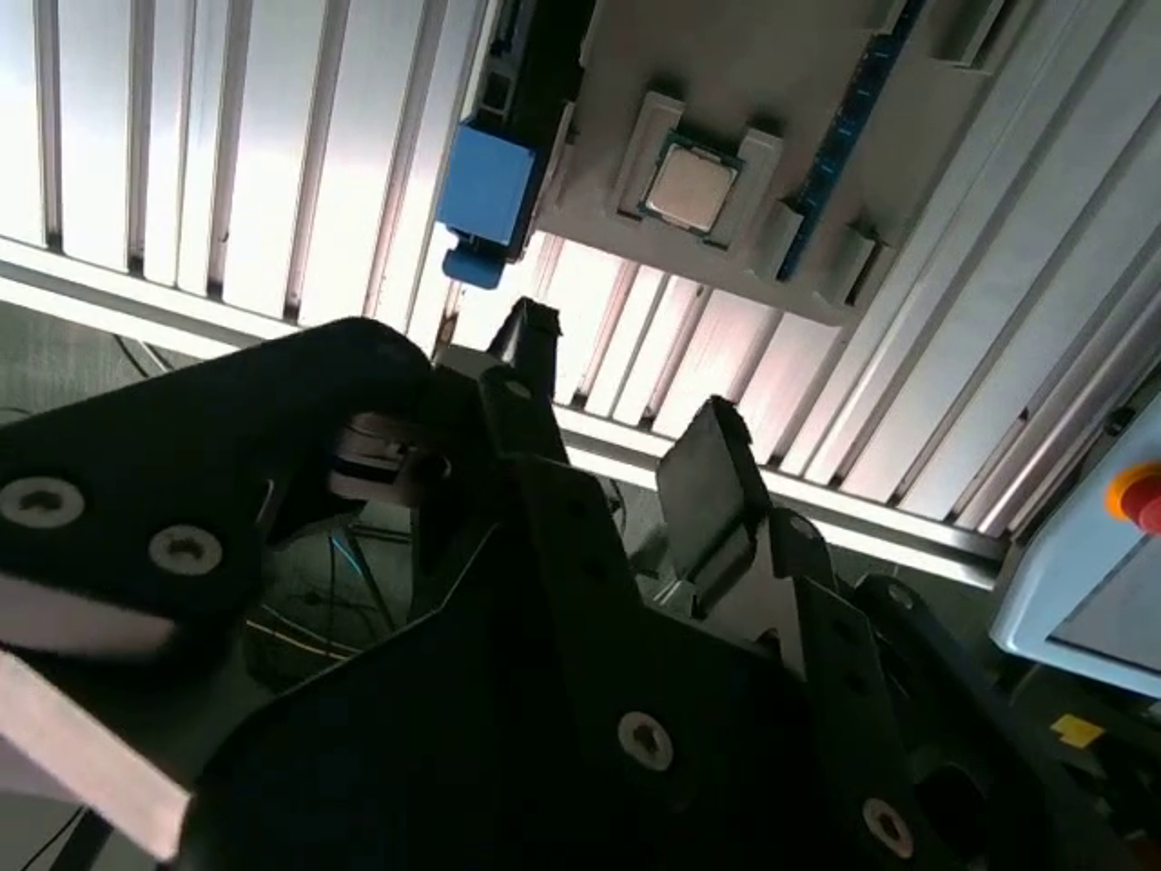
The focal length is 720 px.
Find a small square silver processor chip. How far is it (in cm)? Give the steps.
Location: (692, 185)
Opposite edges: (673, 224), (705, 155)
Apparent size = sqrt((705 - 673)^2 + (224 - 155)^2) = 76 px
Real size: about 3.2 cm
Depth = focal length * real size / apparent size = 720 * 3.2 / 76 = 30.3 cm
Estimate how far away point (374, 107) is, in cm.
32.8
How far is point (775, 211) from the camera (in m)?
0.34
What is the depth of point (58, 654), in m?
0.06
